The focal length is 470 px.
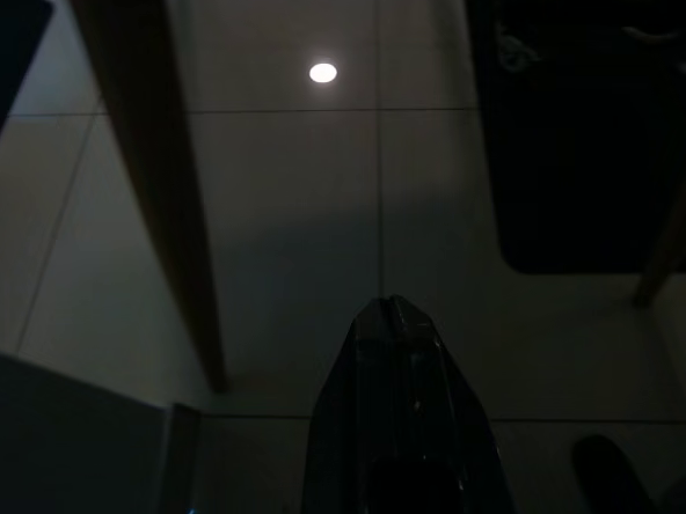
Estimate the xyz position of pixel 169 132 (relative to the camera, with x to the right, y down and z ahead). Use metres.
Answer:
(-0.125, -0.090, 0.337)

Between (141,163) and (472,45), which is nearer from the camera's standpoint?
(141,163)

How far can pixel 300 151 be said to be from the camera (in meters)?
0.890

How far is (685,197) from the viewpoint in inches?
21.25

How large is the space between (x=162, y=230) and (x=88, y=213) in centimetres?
55.5

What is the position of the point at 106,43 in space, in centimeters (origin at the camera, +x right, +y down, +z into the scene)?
(-14.0, -12.6, 27.4)

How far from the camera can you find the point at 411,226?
0.819 metres

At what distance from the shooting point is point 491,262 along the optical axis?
0.787 m

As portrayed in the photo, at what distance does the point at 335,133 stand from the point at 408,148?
145 millimetres

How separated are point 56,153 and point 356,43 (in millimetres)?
653

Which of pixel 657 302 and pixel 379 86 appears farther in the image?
pixel 379 86

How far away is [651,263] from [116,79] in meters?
0.718

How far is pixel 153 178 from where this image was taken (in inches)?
14.05

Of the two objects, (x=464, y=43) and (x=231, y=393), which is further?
(x=464, y=43)

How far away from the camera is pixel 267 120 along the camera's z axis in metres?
0.922

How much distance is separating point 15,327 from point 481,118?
36.12 inches

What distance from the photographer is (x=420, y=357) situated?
78 mm

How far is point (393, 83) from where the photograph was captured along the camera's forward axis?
3.104 ft

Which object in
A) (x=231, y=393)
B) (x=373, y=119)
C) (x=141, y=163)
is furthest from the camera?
(x=373, y=119)

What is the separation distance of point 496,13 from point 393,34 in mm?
218

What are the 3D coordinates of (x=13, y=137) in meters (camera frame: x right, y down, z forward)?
(-0.663, -0.241, 0.934)

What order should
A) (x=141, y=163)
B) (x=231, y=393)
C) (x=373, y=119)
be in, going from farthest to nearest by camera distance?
1. (x=373, y=119)
2. (x=231, y=393)
3. (x=141, y=163)

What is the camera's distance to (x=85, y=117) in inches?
37.10
